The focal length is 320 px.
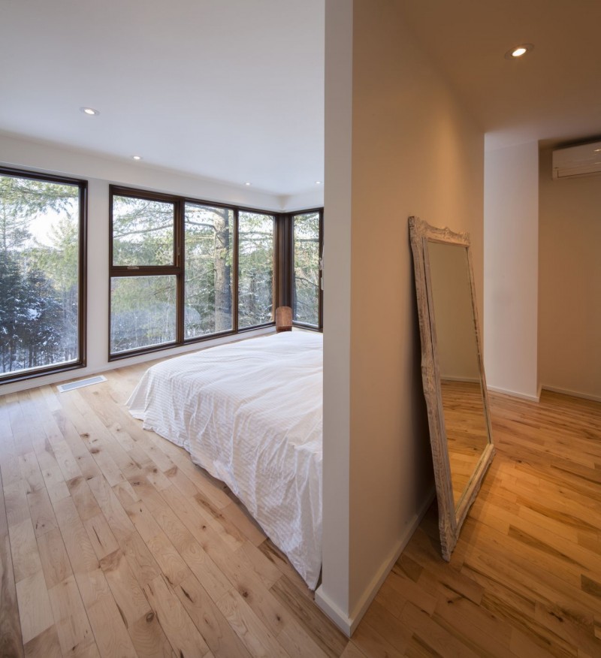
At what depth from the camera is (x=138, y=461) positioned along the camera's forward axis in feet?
7.47

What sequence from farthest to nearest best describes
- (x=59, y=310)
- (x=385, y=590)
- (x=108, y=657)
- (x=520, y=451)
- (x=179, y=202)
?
1. (x=179, y=202)
2. (x=59, y=310)
3. (x=520, y=451)
4. (x=385, y=590)
5. (x=108, y=657)

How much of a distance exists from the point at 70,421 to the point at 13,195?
241cm

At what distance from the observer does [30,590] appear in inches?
54.2

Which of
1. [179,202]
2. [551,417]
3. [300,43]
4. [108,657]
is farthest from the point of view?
[179,202]

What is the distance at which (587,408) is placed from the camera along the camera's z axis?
309 centimetres

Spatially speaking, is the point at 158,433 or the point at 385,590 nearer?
the point at 385,590

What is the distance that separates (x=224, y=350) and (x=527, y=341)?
2.99 metres

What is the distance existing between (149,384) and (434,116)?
2.82 metres

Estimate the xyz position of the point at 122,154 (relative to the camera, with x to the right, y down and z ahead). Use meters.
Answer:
(-2.00, -1.96, 3.58)

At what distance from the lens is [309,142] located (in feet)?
10.6

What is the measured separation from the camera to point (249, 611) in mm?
1301

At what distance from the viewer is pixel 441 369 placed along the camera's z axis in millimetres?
1644

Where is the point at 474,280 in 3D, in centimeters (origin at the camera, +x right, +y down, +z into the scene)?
(124, -34, 227)

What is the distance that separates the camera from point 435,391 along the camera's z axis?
5.01 ft

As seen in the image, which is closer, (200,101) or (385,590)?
(385,590)

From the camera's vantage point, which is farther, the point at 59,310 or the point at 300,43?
the point at 59,310

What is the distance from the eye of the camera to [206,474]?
84.9 inches

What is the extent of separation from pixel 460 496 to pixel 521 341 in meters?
2.16

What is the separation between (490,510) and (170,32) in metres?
3.17

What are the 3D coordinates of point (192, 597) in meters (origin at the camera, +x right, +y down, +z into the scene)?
(-0.46, 1.14, 1.35)

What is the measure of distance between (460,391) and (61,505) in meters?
2.42

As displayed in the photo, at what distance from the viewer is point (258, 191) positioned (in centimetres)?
541
